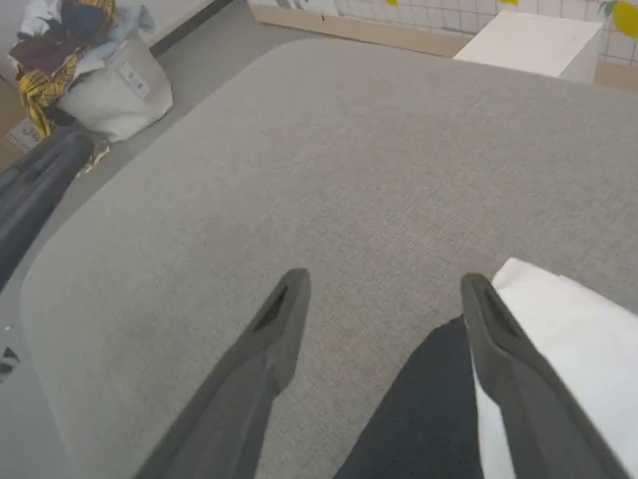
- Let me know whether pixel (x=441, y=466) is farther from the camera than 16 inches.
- No.
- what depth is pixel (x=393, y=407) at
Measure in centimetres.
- 19.4 centimetres.
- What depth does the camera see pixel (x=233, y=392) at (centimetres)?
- 7.4 centimetres.
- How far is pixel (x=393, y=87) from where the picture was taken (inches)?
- 15.4 inches.
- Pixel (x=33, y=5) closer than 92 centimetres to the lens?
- No.
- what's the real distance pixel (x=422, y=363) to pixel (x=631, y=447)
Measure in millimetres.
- 98 millimetres.
